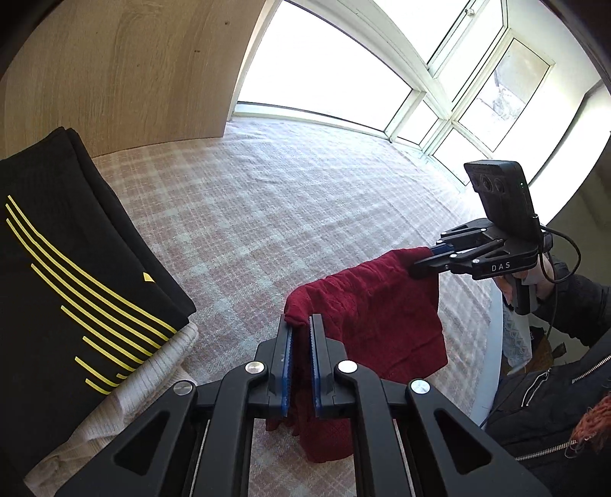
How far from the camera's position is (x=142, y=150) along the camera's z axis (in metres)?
0.260

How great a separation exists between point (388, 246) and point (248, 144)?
0.968ft

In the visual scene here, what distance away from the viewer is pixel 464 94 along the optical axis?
104.5 cm

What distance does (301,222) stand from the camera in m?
0.291

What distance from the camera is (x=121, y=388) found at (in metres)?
0.095

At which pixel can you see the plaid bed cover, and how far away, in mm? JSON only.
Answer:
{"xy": [248, 210], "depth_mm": 266}

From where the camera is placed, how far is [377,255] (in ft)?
1.025

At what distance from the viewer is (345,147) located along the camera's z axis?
0.577m

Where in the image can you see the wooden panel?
(133, 77)

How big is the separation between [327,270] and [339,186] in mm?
204

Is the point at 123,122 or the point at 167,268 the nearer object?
the point at 167,268

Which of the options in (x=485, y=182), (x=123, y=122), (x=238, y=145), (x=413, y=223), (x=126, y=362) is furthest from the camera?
(x=413, y=223)

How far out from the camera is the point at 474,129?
119.2 cm

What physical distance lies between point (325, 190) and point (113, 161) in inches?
13.12

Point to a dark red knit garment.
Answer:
(374, 306)

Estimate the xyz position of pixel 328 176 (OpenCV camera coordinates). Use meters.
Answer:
(0.049, -0.149, 0.411)

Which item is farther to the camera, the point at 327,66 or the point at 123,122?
the point at 327,66

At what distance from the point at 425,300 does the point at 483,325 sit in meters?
0.313

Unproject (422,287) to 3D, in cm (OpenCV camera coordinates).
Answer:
(9.4, 2.3, 16.4)

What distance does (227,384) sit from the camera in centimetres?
6.4
